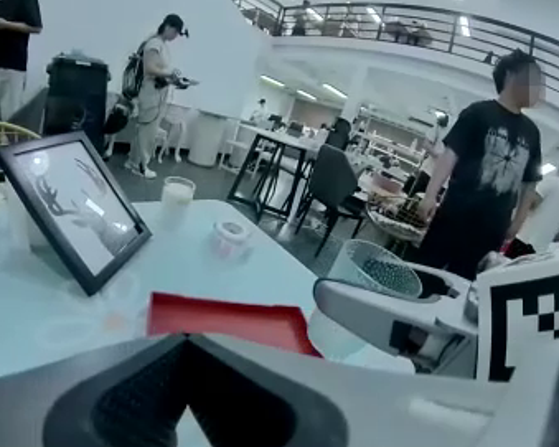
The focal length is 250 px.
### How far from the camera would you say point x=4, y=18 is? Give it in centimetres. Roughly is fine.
About 58 centimetres from the camera.

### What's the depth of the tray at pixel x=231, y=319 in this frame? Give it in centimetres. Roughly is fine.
Close to 28 centimetres.

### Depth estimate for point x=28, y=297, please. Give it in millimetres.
It's roughly 164 millimetres from the lens.

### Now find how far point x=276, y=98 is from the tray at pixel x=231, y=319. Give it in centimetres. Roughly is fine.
My estimate is 518 centimetres.

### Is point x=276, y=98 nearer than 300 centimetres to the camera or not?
no

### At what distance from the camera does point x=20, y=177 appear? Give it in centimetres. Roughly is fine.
About 16 centimetres.

